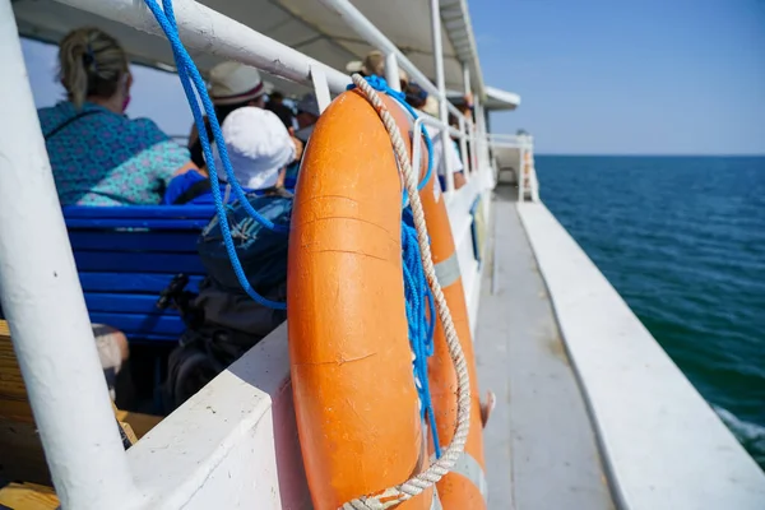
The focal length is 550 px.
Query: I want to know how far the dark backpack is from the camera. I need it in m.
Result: Close to 1.47 metres.
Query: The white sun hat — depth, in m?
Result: 1.38 metres, roughly.
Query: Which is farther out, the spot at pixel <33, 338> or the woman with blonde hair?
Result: The woman with blonde hair is deeper.
